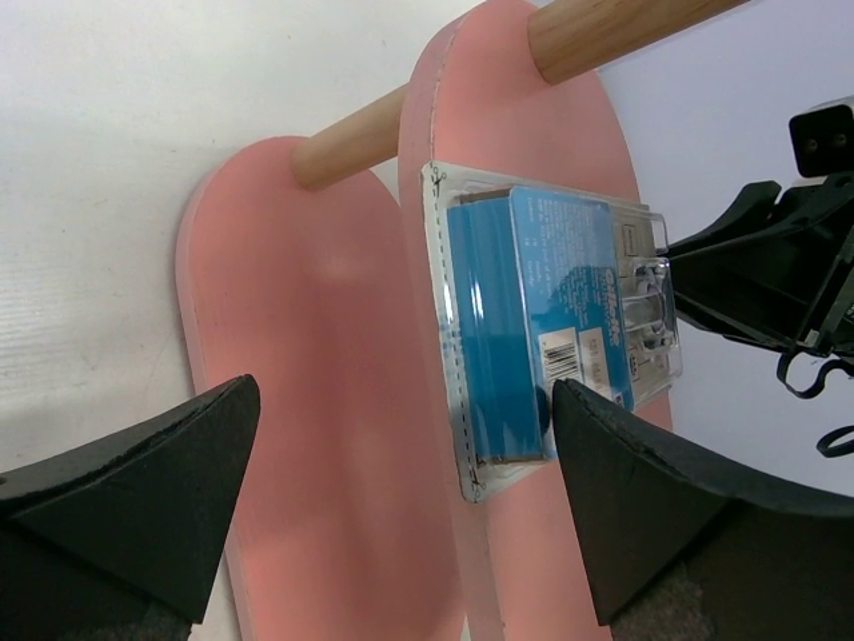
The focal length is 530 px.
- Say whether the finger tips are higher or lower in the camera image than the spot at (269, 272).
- Lower
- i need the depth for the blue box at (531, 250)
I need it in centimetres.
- 15.5cm
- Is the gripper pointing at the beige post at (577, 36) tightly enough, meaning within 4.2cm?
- No
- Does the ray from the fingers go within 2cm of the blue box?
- No
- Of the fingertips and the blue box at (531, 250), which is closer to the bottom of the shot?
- The fingertips
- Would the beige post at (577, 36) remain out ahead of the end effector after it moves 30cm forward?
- No
